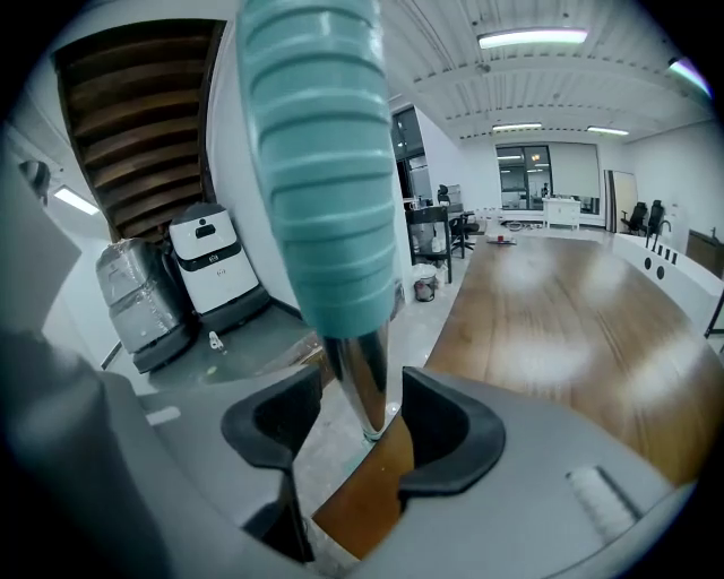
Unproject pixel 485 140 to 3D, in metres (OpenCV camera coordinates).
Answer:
(3.525, -4.004, 3.412)

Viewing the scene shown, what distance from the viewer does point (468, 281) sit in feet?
1.204

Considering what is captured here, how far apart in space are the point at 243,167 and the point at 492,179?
19.285ft

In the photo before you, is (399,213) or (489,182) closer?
(399,213)

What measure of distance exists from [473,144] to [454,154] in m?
0.666

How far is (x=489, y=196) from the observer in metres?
4.104

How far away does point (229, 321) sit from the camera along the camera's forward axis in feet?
3.821

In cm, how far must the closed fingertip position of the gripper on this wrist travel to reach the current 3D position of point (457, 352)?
17.2

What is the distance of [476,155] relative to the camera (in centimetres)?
379.0

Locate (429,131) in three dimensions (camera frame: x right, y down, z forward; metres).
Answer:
(2.110, -4.716, 4.186)

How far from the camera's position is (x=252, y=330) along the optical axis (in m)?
1.188

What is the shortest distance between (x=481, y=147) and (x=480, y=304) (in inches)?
237.88

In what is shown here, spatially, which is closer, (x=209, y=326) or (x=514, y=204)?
(x=209, y=326)

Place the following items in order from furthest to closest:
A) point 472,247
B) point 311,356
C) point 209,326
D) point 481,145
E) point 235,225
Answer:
point 481,145, point 472,247, point 235,225, point 209,326, point 311,356

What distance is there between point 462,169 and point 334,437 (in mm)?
6348

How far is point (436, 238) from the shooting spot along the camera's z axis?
5.865ft

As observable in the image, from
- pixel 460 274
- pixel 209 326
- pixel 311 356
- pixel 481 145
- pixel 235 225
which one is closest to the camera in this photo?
pixel 311 356

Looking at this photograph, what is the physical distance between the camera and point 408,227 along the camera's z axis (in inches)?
70.82

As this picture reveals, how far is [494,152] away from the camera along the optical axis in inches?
134.85

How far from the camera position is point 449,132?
3.166 metres

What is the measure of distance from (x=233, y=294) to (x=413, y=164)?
262.05 inches

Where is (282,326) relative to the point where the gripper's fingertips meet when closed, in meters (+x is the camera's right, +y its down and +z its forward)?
(-0.600, 0.293, 1.092)

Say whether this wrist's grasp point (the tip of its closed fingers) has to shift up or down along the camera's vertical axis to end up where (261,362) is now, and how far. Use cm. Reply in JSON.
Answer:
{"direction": "down", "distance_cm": 43.9}

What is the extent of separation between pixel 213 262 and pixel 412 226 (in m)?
1.940

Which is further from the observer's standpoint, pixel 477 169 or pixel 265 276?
pixel 477 169

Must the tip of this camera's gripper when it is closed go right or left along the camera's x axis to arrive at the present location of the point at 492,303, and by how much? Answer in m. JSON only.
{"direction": "right", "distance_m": 0.249}

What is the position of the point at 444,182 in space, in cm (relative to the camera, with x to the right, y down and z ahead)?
(261.8, -315.4, 476.1)
